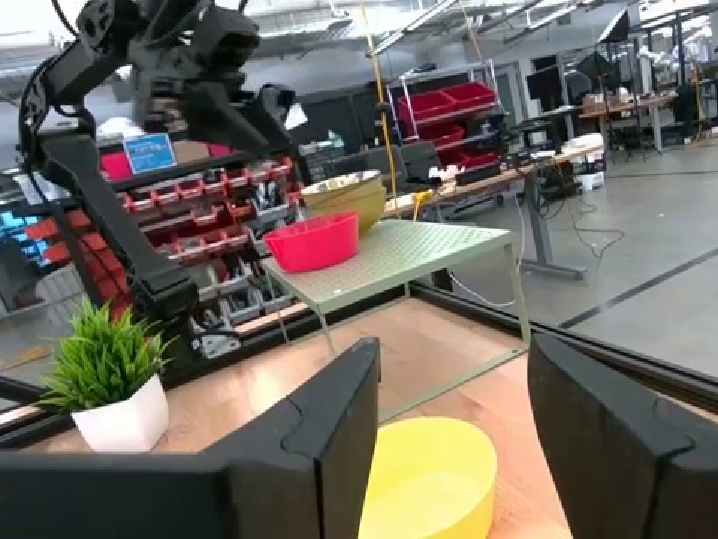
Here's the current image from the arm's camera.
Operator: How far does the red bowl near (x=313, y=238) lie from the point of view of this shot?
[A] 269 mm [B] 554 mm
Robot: B
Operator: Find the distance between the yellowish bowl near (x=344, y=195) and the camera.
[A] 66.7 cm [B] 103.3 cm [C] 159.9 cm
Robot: A
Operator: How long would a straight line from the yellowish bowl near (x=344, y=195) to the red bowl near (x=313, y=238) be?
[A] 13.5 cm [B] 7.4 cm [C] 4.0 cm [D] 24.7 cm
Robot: A
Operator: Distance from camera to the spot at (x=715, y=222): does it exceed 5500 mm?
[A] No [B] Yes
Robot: A
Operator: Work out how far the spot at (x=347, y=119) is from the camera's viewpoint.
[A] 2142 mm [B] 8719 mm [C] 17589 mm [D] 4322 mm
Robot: D
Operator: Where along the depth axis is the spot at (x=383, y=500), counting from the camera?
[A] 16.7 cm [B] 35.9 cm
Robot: B
